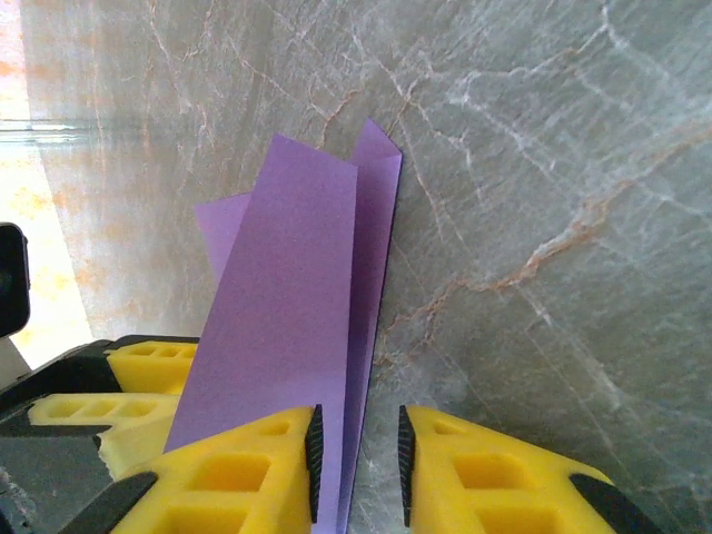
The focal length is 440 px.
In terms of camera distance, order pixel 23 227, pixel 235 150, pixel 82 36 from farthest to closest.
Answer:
pixel 23 227, pixel 82 36, pixel 235 150

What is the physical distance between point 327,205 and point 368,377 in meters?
0.050

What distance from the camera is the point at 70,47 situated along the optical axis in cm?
33.1

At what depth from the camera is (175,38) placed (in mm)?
172

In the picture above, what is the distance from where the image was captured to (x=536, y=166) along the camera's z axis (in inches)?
2.75

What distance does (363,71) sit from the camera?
0.095 m

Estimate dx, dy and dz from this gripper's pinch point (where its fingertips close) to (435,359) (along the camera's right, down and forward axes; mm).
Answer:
(16, -14, 4)

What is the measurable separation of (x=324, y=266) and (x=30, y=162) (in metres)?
0.856

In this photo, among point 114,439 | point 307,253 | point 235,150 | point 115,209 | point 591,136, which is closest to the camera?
point 591,136

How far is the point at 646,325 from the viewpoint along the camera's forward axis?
2.46 inches

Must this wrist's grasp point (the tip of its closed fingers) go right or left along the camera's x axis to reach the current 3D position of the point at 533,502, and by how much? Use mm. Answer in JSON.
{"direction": "right", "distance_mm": 23}

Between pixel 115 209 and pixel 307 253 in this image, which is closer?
pixel 307 253

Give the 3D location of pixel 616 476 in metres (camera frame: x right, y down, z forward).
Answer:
(0.042, 0.035, 0.070)

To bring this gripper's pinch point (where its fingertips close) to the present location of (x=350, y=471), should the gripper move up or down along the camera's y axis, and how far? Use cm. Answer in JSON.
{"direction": "down", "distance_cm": 2.8}

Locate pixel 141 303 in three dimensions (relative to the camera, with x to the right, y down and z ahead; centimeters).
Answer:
(-16.4, 3.0, 32.5)

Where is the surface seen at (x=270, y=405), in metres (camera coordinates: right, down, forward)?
(-0.022, 0.035, 0.106)

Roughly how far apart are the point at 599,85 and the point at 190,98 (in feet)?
0.512

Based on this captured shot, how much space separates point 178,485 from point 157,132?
194 millimetres

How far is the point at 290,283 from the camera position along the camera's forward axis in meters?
0.097

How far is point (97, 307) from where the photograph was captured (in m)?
0.537

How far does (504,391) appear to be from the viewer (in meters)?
0.084

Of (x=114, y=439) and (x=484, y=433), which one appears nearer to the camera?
(x=484, y=433)

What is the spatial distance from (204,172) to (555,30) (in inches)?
5.77

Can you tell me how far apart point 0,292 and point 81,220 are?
1.223ft

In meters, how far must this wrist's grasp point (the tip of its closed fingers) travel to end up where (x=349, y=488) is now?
0.055

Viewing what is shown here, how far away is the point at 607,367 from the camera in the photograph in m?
0.068
